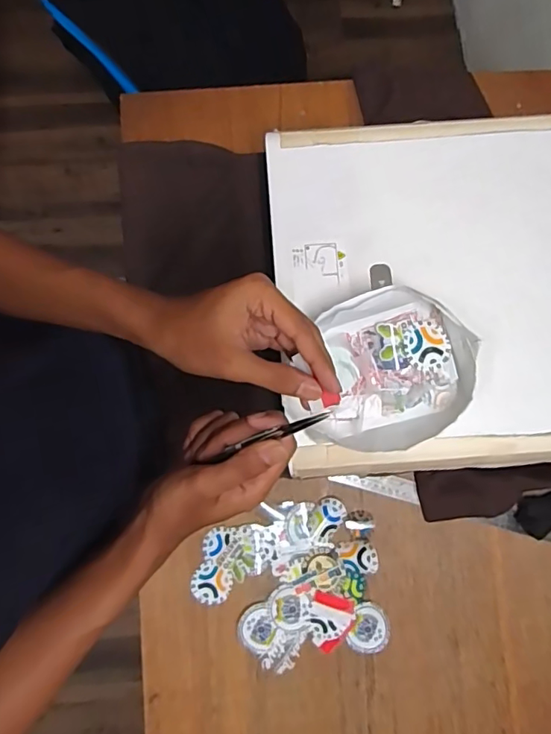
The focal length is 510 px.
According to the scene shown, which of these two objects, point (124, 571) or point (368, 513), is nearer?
point (124, 571)

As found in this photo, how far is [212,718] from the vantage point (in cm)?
72.6

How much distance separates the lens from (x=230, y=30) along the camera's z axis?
1308 millimetres

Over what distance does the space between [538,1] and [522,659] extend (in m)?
1.809

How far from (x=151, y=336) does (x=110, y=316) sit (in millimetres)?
34

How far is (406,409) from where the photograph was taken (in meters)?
0.566

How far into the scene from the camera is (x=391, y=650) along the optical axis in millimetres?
733

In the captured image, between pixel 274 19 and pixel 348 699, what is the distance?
1.488m

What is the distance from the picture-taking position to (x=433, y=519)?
2.411 ft

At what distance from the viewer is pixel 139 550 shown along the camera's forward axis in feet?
1.321

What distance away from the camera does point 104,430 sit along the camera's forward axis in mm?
450

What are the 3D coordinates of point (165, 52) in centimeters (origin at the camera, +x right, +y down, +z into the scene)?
(-31.4, -90.6, 136.3)

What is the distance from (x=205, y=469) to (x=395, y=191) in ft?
1.291

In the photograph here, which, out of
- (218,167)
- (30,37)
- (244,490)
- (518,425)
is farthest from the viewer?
(30,37)

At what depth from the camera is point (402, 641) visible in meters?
0.731

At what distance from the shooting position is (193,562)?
0.758 m

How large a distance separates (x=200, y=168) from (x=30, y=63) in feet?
4.031

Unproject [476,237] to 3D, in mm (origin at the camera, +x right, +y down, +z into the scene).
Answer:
(235, -156, 586)

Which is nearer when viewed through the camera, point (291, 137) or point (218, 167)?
point (291, 137)

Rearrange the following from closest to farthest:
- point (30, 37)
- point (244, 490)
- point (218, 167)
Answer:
point (244, 490)
point (218, 167)
point (30, 37)

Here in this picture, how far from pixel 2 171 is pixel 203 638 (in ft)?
4.907

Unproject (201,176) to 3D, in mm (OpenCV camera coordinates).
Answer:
(-103, -268, 685)

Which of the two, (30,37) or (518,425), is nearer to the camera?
(518,425)
